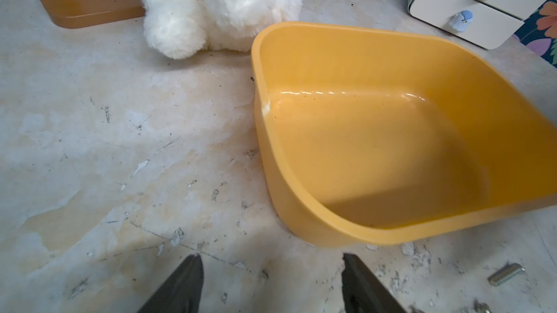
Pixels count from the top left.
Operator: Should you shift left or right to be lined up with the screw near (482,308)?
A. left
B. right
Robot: B.
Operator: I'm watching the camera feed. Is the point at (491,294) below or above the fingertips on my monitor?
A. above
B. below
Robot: B.
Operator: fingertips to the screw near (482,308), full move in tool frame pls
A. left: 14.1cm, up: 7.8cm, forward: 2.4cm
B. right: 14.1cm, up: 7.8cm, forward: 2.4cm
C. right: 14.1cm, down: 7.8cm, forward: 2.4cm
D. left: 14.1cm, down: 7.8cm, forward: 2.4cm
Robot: C.
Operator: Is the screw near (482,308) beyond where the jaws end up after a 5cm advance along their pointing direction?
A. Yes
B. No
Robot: B.
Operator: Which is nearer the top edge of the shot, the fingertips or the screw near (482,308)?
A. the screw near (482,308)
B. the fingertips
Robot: B.
